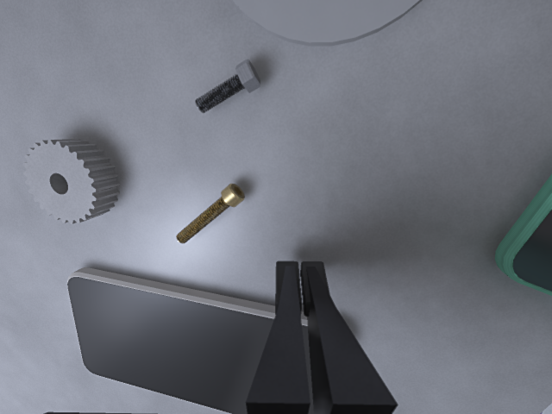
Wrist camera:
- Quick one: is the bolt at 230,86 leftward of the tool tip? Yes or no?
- Yes.
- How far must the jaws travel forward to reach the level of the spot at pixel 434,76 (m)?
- Roughly 0.02 metres.
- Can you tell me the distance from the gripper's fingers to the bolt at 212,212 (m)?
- Roughly 0.05 metres.
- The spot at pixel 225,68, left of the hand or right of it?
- Left.
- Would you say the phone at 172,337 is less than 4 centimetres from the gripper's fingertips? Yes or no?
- No.
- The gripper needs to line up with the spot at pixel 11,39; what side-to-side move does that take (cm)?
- Left: 13 centimetres.
